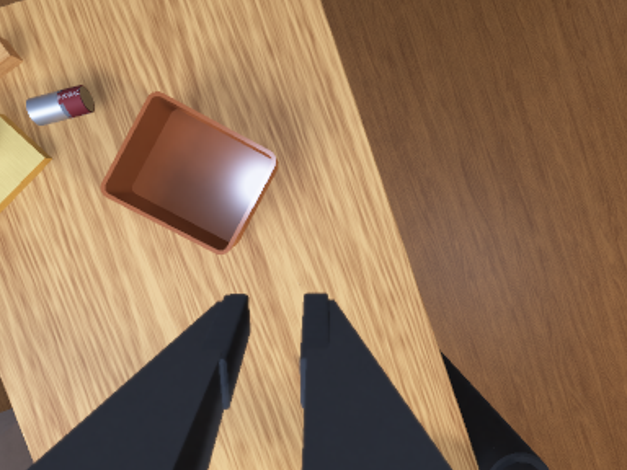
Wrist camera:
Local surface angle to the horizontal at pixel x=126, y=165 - 90 degrees
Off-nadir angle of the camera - 7 degrees
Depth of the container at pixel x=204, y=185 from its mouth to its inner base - 7.2 centimeters
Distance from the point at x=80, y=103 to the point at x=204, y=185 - 16.5 centimeters
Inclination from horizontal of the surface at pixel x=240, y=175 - 0 degrees
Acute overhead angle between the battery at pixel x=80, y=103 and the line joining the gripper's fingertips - 15 degrees
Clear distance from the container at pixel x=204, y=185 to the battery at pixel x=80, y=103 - 7.3 centimeters
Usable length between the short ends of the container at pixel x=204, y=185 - 14.1 centimeters
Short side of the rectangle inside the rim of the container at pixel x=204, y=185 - 11.5 centimeters
